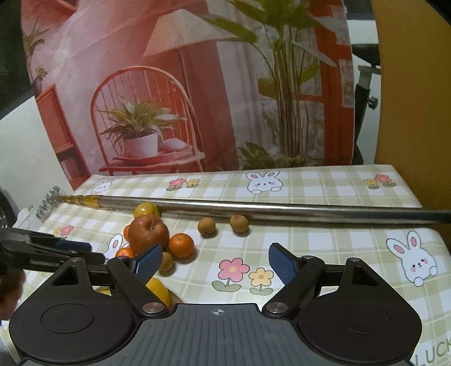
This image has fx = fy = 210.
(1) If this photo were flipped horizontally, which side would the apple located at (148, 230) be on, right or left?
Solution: right
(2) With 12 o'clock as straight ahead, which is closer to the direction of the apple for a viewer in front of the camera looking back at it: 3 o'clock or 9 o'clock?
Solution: 3 o'clock
